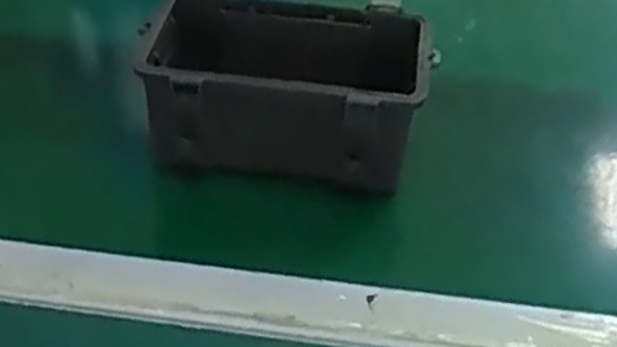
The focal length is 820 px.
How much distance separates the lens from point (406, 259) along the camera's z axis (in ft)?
1.994

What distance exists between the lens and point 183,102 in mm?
489

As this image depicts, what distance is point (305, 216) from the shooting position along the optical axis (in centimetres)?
53.2

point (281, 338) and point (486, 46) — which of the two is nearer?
point (281, 338)

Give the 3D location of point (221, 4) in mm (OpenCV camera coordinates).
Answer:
(-57, -110, 534)

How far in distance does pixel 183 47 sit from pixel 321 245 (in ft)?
0.526

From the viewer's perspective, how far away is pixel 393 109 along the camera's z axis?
47.2cm

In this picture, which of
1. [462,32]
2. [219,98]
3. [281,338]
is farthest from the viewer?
[462,32]

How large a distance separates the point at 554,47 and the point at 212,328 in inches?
16.74

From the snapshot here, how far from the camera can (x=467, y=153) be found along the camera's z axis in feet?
1.995

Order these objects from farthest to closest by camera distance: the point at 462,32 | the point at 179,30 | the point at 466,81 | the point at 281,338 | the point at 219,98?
1. the point at 462,32
2. the point at 466,81
3. the point at 179,30
4. the point at 219,98
5. the point at 281,338

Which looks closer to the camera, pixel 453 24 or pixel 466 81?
pixel 466 81

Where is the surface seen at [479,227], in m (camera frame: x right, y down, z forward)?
(0.128, 0.041, 0.616)

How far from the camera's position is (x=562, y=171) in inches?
24.76

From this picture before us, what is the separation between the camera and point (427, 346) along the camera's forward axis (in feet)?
1.419

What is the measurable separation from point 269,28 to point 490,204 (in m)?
0.214

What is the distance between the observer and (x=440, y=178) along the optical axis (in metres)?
0.605

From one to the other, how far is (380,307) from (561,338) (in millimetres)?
96

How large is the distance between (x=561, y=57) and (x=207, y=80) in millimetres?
364

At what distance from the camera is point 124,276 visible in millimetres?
457

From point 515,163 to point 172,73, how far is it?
278mm

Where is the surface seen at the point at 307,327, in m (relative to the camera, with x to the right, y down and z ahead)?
(0.000, 0.083, 0.441)

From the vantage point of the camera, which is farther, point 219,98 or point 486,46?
point 486,46
